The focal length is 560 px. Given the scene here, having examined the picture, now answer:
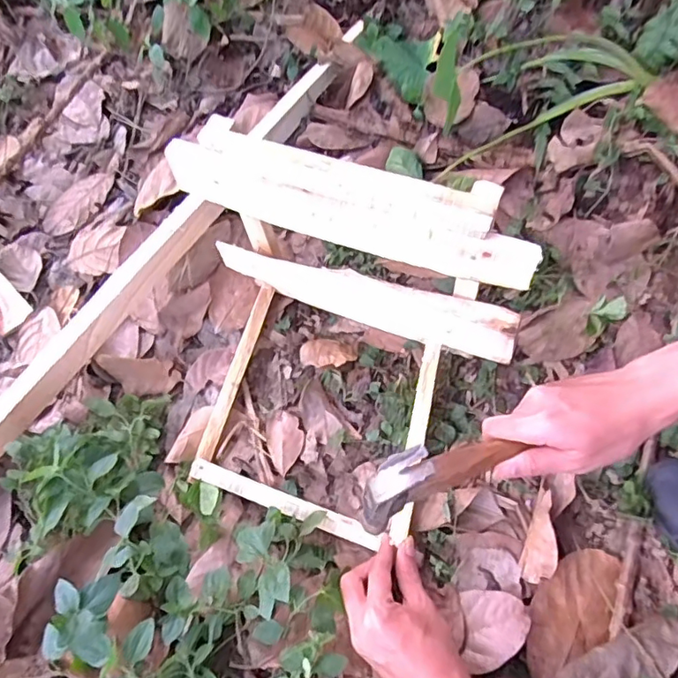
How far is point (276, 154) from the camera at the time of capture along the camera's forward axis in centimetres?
46.5

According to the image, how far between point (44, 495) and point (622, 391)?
51.0cm

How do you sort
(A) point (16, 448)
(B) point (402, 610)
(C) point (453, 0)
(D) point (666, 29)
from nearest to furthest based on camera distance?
(B) point (402, 610) < (A) point (16, 448) < (D) point (666, 29) < (C) point (453, 0)

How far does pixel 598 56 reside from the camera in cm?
66.5

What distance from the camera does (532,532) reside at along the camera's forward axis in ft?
1.71

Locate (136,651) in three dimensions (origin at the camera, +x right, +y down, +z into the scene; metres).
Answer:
(-0.165, 0.254, 0.453)

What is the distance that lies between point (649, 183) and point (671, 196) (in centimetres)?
2.9

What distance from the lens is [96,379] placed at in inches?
26.21

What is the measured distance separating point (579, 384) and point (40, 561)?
0.51m

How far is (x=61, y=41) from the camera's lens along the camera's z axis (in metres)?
0.96

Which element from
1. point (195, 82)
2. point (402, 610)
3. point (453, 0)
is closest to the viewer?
point (402, 610)

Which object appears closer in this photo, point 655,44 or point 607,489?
point 607,489

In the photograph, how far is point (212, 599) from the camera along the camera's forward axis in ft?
1.64

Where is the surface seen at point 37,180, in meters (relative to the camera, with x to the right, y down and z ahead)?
(-0.454, -0.238, 0.837)

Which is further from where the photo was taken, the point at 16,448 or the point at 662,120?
the point at 662,120

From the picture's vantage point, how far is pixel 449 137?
2.381ft

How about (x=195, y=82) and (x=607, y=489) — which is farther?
(x=195, y=82)

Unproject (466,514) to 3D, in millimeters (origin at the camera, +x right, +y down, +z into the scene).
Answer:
(128, 176, 560)

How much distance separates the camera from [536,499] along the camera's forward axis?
1.793 feet

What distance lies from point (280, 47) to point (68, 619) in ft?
2.67

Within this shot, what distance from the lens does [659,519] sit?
1.665 ft

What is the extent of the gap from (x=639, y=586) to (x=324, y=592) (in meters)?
0.29

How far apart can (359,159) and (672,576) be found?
0.60 metres
